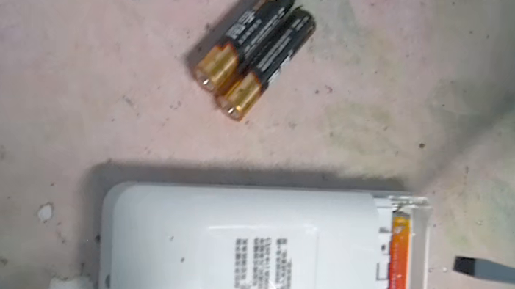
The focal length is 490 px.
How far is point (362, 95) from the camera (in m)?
0.192
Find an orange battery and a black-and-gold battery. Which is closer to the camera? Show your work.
Orange battery: at (397, 272), depth ~ 18.3 cm
Black-and-gold battery: at (261, 73), depth ~ 16.2 cm
Depths: 16.2 < 18.3
Answer: black-and-gold battery
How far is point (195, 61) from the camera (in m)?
0.162
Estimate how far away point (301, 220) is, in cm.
16.1
